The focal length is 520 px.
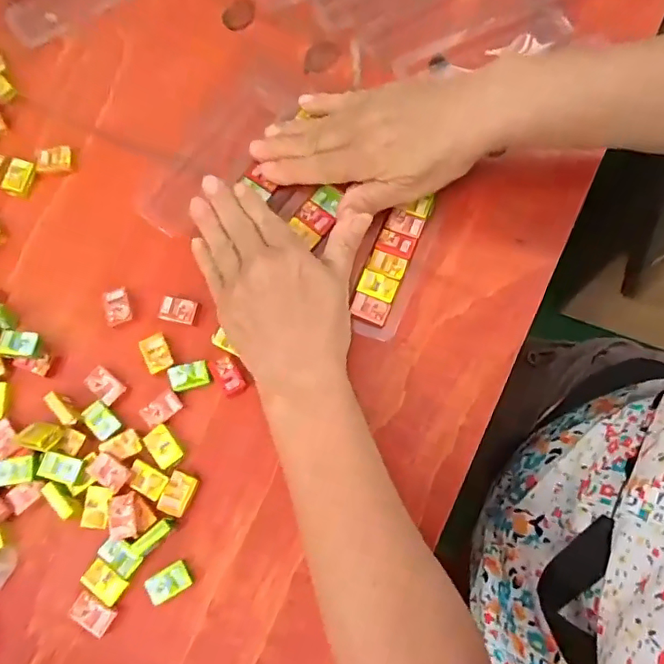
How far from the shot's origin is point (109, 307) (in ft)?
1.197

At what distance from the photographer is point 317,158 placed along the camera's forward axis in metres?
0.368

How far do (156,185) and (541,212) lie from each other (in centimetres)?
28.2

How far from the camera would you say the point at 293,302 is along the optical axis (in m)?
0.305

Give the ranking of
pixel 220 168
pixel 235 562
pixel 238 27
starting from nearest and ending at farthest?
pixel 235 562, pixel 220 168, pixel 238 27

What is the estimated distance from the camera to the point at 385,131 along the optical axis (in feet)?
1.142

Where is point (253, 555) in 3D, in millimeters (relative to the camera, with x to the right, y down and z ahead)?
(-49, 141, 313)

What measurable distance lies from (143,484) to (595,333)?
960mm

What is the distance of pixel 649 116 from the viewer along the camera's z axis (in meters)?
0.314

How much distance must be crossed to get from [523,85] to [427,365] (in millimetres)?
181

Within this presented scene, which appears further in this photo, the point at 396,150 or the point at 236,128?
the point at 236,128

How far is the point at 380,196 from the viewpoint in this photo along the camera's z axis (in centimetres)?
35.2

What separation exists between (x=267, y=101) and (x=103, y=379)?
9.44 inches

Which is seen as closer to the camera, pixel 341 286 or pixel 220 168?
pixel 341 286

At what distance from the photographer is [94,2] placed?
45.8cm

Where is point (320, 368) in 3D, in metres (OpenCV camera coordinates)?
(-0.006, 0.022, 0.293)

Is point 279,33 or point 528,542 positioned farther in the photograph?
point 279,33

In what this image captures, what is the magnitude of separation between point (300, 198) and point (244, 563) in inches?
9.99

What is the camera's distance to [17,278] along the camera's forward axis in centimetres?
38.0

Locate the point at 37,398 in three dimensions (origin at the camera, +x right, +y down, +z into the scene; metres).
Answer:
(-0.194, 0.046, 0.349)

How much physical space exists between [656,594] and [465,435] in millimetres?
136

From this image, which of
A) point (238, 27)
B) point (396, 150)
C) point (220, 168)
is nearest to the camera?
point (396, 150)

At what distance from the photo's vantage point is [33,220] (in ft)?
1.301
